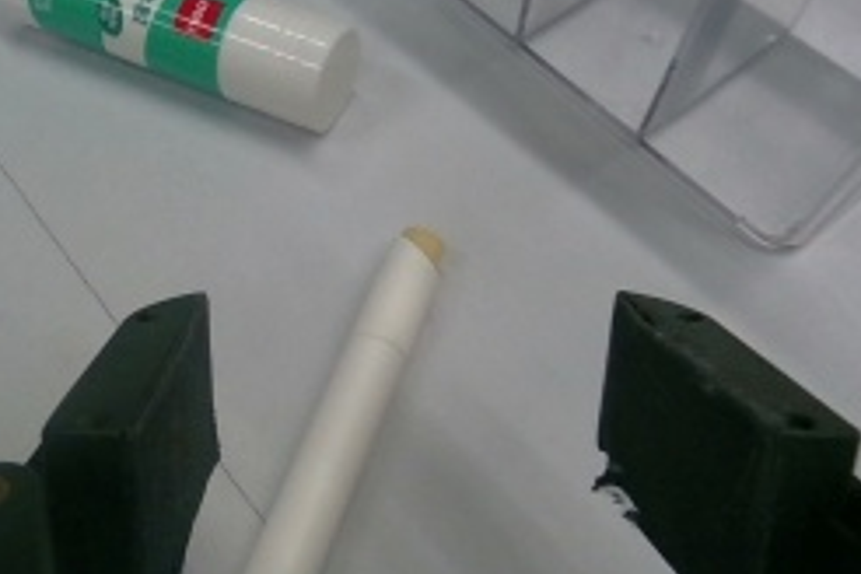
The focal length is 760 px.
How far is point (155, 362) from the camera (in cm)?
8.2
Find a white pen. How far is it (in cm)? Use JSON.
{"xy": [330, 467], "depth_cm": 14.1}
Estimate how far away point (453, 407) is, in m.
0.16
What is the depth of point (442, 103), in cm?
19.2
